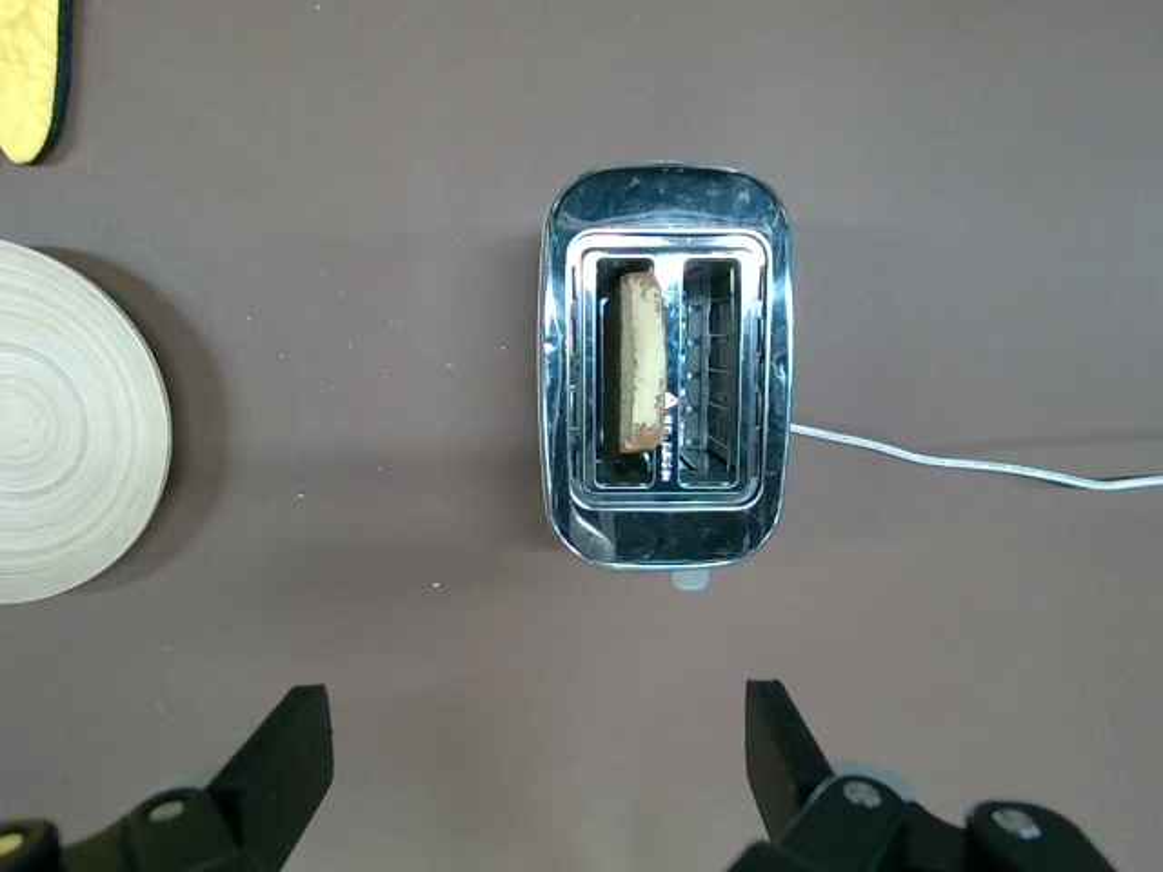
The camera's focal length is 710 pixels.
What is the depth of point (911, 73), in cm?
57.8
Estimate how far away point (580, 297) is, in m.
0.42
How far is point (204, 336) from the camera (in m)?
0.60
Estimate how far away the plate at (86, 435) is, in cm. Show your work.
Physical size ≈ 26.0 cm
Edge pixels: (86, 278), (86, 580)
Size in the image = 580 − 278 = 302 px
Depth = focal length × physical size / size in the image = 710 × 26.0 / 302 = 61.1 cm
